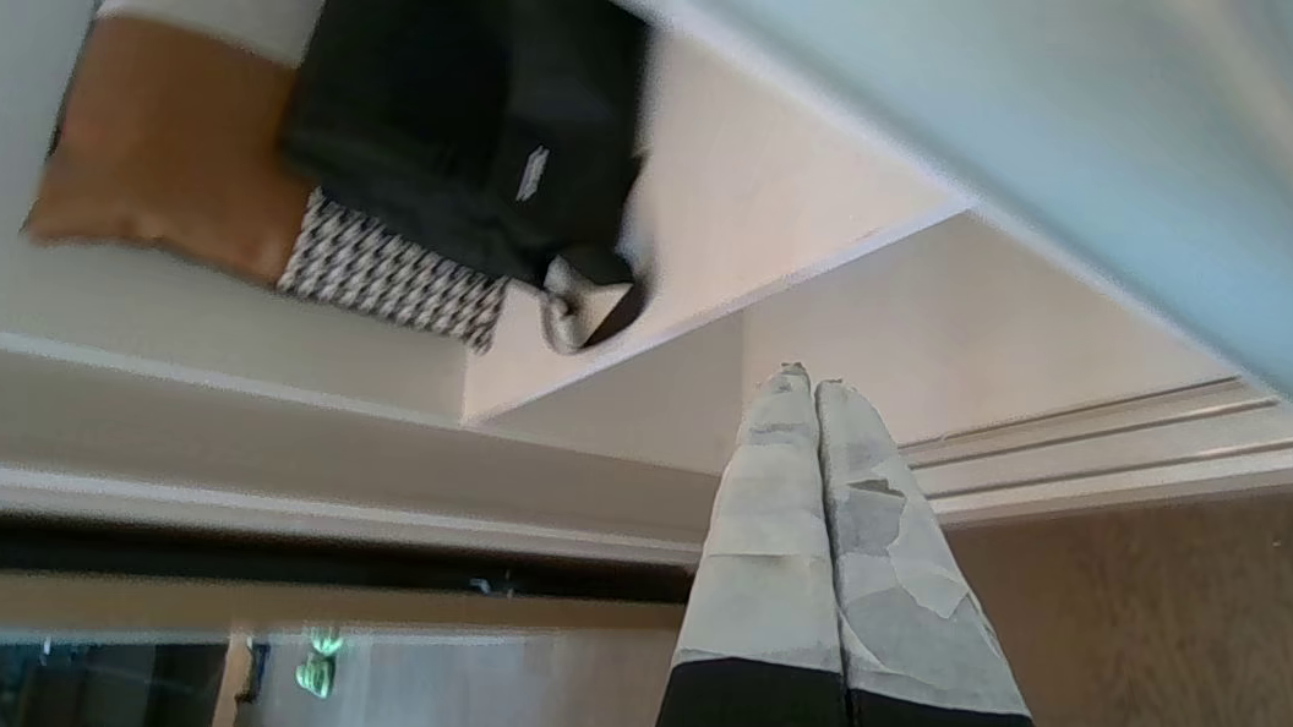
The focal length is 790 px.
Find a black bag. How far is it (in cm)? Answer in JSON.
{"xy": [463, 114], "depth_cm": 69.5}
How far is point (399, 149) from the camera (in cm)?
68.1
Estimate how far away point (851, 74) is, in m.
0.25
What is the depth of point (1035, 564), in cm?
93.8
